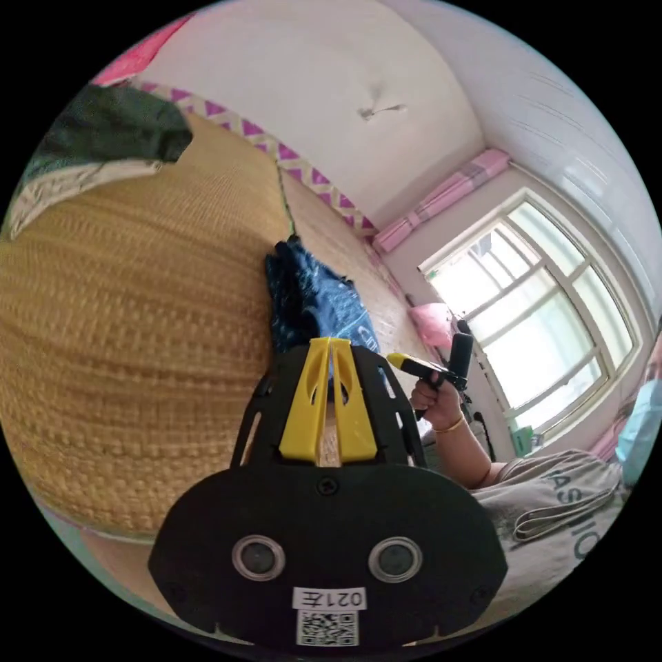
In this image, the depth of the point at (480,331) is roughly 165 cm.
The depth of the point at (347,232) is 151 cm.
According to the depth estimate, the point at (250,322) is 28 cm from the camera.
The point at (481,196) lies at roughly 156 cm from the camera.
